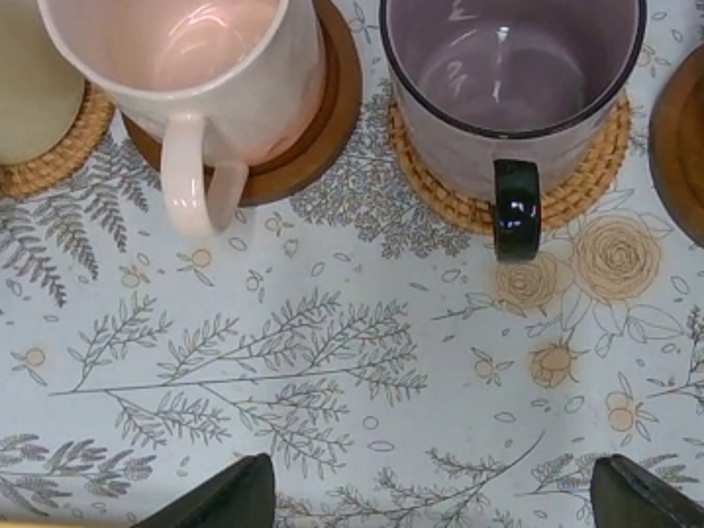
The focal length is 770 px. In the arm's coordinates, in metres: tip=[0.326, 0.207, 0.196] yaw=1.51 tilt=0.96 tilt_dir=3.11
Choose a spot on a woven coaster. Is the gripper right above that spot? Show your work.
Woven coaster: pixel (575, 195)
Going straight down, the gripper lands at: (456, 461)
Offset right in the image ≈ 0.053 m
Offset up in the image ≈ 0.115 m
Image right, in the arm's axes = (cos(yaw), sin(yaw)) = (cos(1.51), sin(1.51)) = (0.061, 0.998)
Image up, in the arm's axes = (-sin(yaw), cos(yaw)) = (-0.998, 0.061)
Move = offset right × image right + offset up × image up = 0.053 × (0.061, 0.998) + 0.115 × (-0.998, 0.061) = (-0.112, 0.060) m
Target = tip + move = (0.326, 0.207) + (-0.112, 0.060) = (0.214, 0.267) m
Length of the move = √((-0.112)² + 0.060²) = 0.127 m
Lined up (within 0.02 m)? 0.127 ≥ 0.02, so no
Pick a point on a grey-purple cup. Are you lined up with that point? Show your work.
Grey-purple cup: pixel (514, 8)
Going straight down, the gripper lands at: (456, 461)
Offset right in the image ≈ 0.027 m
Offset up in the image ≈ 0.186 m
Image right, in the arm's axes = (cos(yaw), sin(yaw)) = (cos(1.51), sin(1.51)) = (0.061, 0.998)
Image up, in the arm's axes = (-sin(yaw), cos(yaw)) = (-0.998, 0.061)
Move = offset right × image right + offset up × image up = 0.027 × (0.061, 0.998) + 0.186 × (-0.998, 0.061) = (-0.184, 0.038) m
Target = tip + move = (0.326, 0.207) + (-0.184, 0.038) = (0.142, 0.245) m
Length of the move = √((-0.184)² + 0.038²) = 0.188 m
Lined up (within 0.02 m)? 0.188 ≥ 0.02, so no
